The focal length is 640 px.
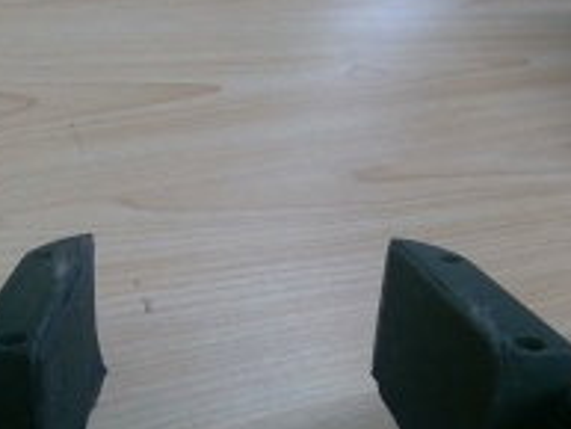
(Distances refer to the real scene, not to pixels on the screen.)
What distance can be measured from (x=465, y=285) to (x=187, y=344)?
10.0cm

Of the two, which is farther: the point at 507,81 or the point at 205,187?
the point at 507,81

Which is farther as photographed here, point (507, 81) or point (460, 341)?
point (507, 81)

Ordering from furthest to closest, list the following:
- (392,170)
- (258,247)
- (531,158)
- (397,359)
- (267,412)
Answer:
1. (531,158)
2. (392,170)
3. (258,247)
4. (267,412)
5. (397,359)

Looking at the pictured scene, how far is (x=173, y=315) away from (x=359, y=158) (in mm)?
107

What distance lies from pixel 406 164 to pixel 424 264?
0.546ft

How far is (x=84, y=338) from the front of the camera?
0.306ft

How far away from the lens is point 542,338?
3.18 inches

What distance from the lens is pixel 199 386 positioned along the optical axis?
0.17 meters

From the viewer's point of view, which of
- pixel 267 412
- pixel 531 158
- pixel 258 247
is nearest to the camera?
pixel 267 412

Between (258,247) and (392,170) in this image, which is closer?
(258,247)

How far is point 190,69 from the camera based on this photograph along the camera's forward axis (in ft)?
0.84

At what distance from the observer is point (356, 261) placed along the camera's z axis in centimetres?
21.7

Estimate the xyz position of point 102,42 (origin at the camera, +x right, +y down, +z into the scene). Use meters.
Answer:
(-0.072, -0.067, 0.248)

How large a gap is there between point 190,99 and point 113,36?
0.04 m

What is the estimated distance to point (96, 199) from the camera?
197mm

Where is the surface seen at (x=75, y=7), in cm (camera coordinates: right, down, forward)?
(-8.6, -8.5, 25.8)

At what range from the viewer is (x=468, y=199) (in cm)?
25.9

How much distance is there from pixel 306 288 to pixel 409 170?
80mm

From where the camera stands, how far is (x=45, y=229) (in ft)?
0.60

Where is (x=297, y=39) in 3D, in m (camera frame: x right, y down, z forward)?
(0.004, -0.077, 0.294)

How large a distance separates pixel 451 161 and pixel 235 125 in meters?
0.09

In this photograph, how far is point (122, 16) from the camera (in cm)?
26.4
